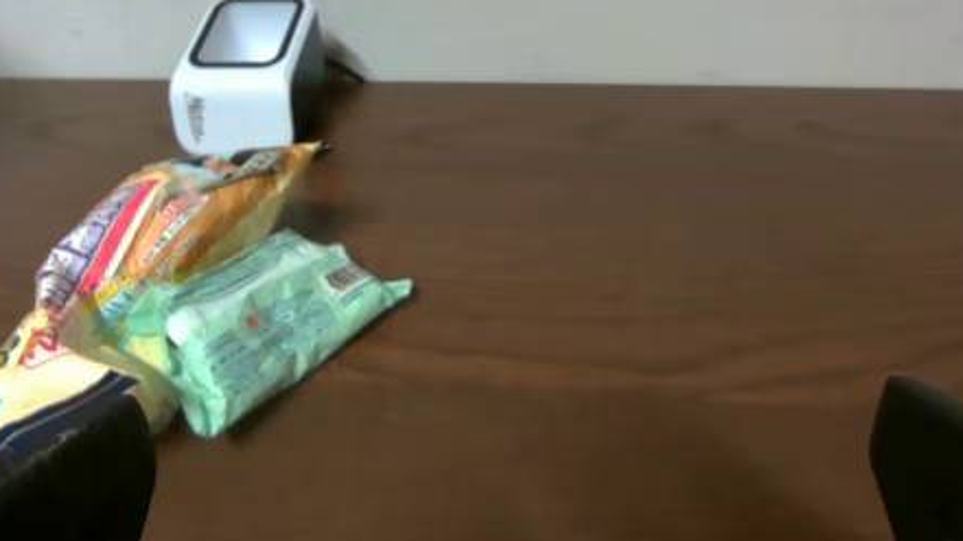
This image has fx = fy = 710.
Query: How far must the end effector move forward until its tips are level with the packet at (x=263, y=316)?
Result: 19.2 centimetres
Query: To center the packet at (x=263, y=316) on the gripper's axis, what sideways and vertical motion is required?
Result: left by 10.5 centimetres, then down by 10.9 centimetres
